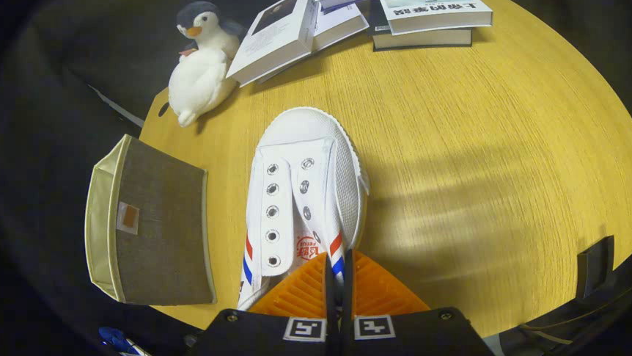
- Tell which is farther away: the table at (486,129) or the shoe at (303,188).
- The table
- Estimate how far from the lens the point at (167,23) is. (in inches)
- About 20.2 inches
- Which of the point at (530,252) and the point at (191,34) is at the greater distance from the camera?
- The point at (191,34)
